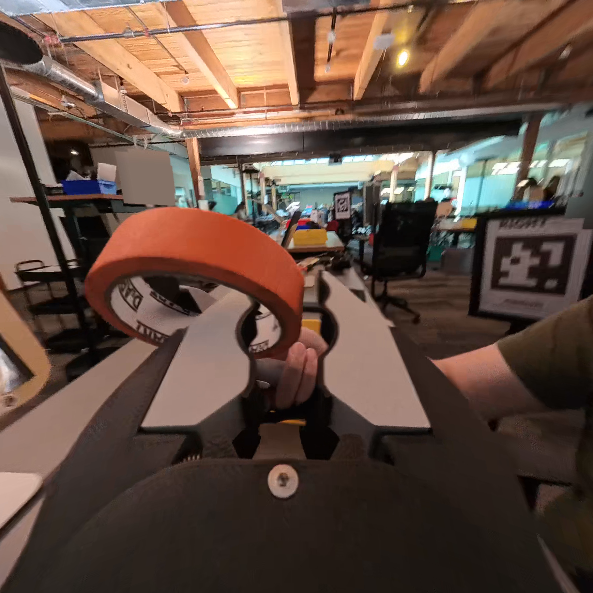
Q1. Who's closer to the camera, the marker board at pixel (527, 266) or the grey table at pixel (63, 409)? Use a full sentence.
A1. Comparing the marker board at pixel (527, 266) and the grey table at pixel (63, 409), the smaller distance from the camera belongs to the grey table.

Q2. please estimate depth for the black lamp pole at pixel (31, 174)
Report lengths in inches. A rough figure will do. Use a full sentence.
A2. From the lens, the black lamp pole at pixel (31, 174) is about 57 inches away.

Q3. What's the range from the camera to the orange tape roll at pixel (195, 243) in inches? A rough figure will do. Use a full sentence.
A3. The orange tape roll at pixel (195, 243) is at a depth of 4 inches.

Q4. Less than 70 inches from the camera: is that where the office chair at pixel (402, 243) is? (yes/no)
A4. No.

